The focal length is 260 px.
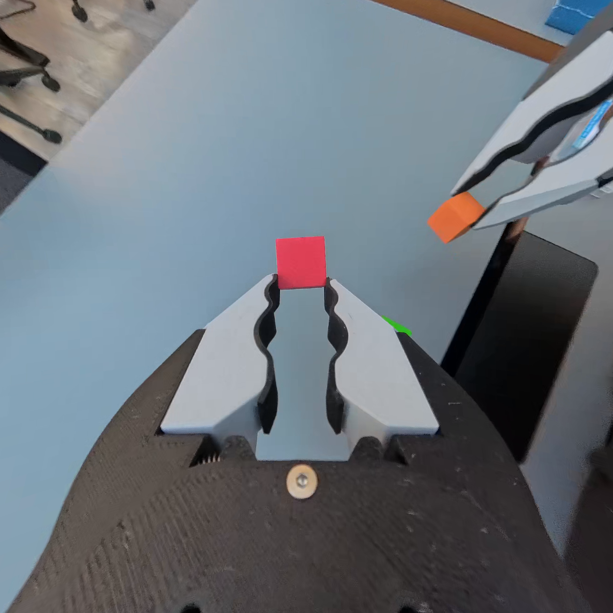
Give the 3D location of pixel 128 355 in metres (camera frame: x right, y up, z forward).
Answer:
(-0.205, -0.057, 0.297)

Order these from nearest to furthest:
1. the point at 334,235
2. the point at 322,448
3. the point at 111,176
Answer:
1. the point at 322,448
2. the point at 334,235
3. the point at 111,176

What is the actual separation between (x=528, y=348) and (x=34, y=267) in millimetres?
600

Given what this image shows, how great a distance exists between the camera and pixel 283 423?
278 mm

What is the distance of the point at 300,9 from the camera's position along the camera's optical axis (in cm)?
41.2

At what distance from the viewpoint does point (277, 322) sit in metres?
0.303

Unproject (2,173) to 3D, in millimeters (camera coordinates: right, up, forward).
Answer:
(-435, 190, 368)

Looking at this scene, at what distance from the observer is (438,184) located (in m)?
0.338

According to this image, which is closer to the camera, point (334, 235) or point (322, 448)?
point (322, 448)

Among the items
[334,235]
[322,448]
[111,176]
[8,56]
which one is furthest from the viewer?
[8,56]

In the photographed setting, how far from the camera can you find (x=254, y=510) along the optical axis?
4.6 centimetres

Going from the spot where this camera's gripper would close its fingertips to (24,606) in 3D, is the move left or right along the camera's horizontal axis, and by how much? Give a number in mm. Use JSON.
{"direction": "left", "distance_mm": 43}

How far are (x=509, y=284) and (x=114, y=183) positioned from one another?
523 mm

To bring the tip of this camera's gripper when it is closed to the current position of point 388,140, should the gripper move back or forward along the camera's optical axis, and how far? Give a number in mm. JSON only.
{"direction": "forward", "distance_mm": 202}

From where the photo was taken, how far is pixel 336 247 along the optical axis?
322 mm

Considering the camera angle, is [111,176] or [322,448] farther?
[111,176]

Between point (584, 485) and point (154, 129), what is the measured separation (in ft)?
2.192

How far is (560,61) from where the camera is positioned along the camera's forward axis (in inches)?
6.13

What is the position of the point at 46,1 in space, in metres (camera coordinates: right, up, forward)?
(-1.605, 1.885, 1.589)

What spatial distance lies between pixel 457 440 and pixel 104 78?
7.344ft

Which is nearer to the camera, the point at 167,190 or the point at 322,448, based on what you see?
the point at 322,448

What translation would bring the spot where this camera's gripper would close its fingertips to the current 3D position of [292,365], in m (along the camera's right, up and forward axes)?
(-0.016, -0.081, 0.139)

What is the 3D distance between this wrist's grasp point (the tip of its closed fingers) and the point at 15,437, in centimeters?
37.4

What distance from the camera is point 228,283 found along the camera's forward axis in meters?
0.315

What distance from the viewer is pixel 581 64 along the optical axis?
0.488 ft

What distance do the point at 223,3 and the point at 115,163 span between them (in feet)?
1.079

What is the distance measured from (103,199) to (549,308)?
57.3cm
